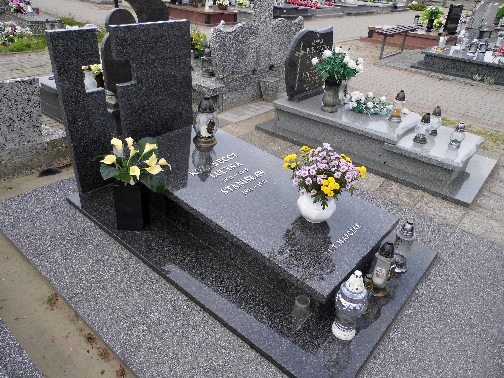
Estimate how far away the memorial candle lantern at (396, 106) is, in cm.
321.7
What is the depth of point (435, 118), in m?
3.077
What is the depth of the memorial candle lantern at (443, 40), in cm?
649.1
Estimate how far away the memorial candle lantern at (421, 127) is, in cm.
296.8
